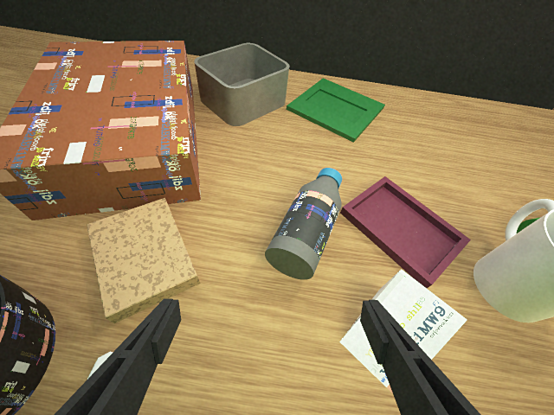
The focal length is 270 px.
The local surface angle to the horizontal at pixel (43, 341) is 85°.
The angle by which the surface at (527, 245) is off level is 89°.
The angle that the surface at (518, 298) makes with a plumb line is 1°.
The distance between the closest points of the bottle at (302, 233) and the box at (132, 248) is 2.6 inches.
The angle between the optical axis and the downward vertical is 37°.
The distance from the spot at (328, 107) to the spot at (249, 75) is 6.3 inches.
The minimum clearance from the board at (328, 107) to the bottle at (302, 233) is 4.5 inches.
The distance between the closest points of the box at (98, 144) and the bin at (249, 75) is 0.4 inches.
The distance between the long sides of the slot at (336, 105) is 2.0 inches.
